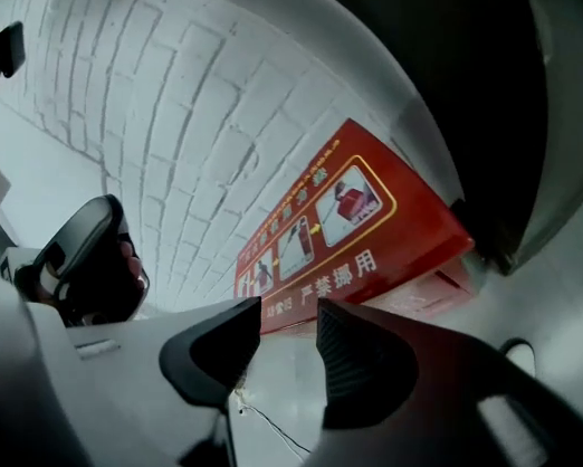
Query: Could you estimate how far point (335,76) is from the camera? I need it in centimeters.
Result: 19
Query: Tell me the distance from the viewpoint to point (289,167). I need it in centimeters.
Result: 30
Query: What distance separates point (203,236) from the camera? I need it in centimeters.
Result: 44
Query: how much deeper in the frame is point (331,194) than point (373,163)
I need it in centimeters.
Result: 4
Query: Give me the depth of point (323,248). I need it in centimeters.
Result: 14
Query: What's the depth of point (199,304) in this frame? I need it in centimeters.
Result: 87
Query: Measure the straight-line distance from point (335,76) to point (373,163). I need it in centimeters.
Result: 18
